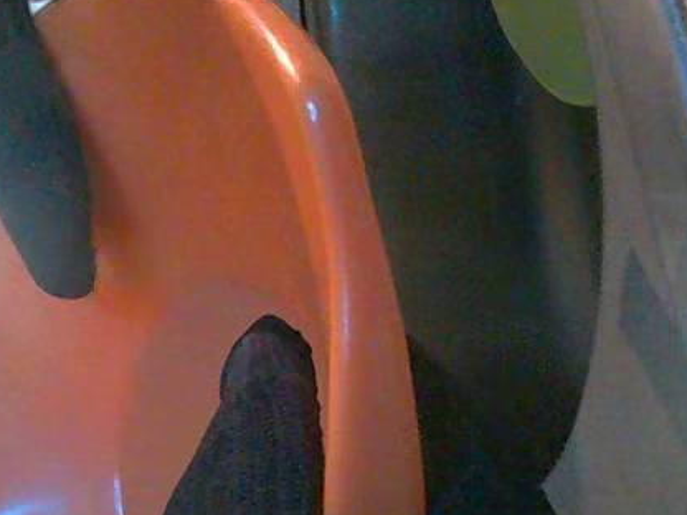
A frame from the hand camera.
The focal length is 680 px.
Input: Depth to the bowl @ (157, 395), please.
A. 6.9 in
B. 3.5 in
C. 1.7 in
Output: A. 6.9 in
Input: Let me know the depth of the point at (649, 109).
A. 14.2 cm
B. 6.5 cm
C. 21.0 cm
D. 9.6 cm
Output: A. 14.2 cm
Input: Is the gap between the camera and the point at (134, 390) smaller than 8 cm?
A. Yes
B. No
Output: B. No
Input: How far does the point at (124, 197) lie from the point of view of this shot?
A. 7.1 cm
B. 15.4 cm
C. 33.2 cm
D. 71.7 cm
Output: B. 15.4 cm
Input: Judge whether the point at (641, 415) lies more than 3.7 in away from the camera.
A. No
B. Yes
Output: B. Yes
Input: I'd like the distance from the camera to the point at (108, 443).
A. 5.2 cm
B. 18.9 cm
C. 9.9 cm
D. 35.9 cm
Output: B. 18.9 cm
